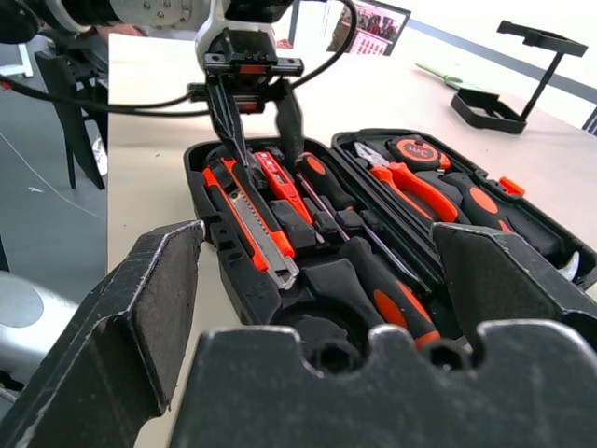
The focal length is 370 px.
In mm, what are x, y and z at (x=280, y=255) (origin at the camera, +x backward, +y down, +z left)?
(-241, 22, 9)

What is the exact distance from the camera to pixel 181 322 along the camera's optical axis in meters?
0.080

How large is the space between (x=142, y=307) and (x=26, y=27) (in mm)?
337

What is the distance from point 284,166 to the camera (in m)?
0.335

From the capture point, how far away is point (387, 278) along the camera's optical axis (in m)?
0.237

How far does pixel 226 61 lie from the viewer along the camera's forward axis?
26.2 cm

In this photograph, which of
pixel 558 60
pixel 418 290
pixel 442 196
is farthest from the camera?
pixel 558 60

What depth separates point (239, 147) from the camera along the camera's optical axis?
0.921 ft

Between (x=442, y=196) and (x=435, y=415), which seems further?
(x=442, y=196)

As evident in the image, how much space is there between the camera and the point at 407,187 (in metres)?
0.338

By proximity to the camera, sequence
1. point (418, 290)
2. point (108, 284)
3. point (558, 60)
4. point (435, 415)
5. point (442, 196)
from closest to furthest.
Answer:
point (435, 415)
point (108, 284)
point (418, 290)
point (442, 196)
point (558, 60)

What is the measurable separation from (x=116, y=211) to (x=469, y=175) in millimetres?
331

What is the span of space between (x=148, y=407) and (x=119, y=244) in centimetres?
21.5

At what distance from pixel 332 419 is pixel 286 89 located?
29.4 centimetres

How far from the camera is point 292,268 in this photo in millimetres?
235

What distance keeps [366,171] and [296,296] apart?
0.504ft

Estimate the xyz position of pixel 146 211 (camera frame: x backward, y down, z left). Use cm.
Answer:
(-29.1, -0.8, 11.6)

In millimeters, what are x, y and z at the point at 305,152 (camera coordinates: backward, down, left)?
(-366, -68, -12)

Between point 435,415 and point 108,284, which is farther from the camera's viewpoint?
point 108,284

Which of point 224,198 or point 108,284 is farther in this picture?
point 224,198

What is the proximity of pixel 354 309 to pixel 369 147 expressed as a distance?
0.237 metres

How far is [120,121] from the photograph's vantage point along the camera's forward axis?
402 mm

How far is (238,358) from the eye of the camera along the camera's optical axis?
47 mm
